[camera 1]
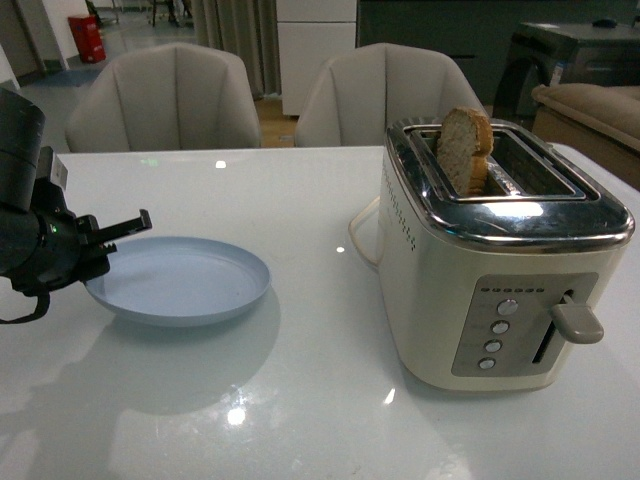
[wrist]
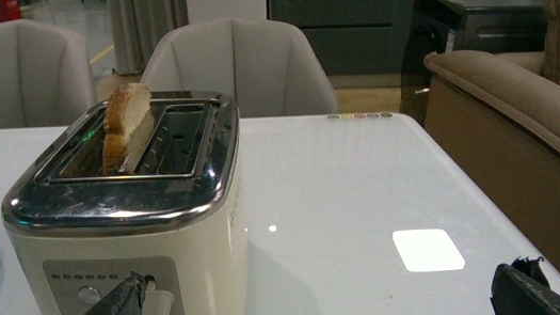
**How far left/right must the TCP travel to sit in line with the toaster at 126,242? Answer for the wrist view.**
9.3 cm to the left.

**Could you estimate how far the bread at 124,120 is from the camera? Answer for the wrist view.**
33.3 cm.

